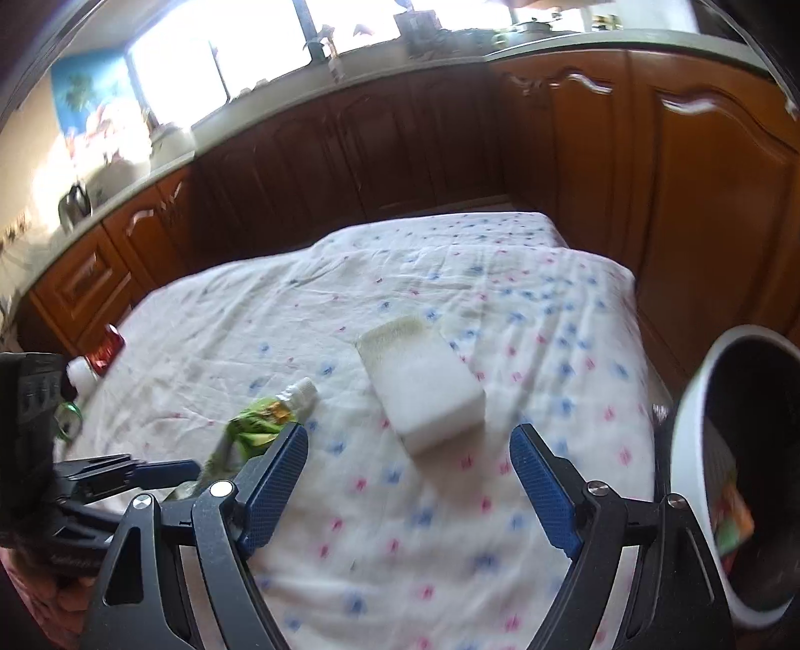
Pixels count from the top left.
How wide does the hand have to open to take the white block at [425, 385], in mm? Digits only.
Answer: 48
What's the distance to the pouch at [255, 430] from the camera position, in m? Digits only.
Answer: 0.170
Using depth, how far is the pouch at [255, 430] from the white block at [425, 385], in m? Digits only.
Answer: 0.110
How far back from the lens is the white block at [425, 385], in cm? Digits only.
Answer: 15.6
